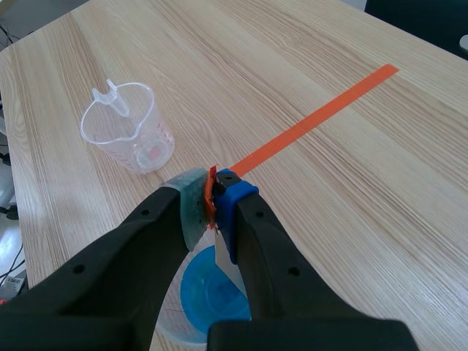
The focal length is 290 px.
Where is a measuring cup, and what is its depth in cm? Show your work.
Pixel: (122, 122)
Edge pixels: (94, 97), (173, 151)
Apparent size = √((173 - 94)² + (151 - 97)²) = 96 px
Real size ≈ 11.6 cm
Depth = focal length × real size / apparent size = 290 × 11.6 / 96 = 35.0 cm
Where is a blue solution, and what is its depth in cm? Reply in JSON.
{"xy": [212, 299], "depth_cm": 26.6}
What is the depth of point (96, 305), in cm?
6.3
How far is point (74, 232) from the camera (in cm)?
36.3
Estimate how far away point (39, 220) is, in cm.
38.7
